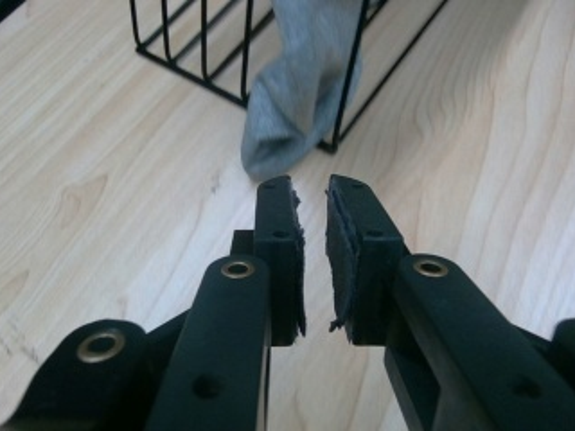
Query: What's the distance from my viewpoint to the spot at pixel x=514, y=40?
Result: 22.7 cm.
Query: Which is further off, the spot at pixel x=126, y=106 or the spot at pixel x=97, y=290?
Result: The spot at pixel x=126, y=106.
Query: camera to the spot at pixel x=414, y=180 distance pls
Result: 20.0 cm.
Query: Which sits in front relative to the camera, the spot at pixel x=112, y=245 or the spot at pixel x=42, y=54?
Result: The spot at pixel x=112, y=245.
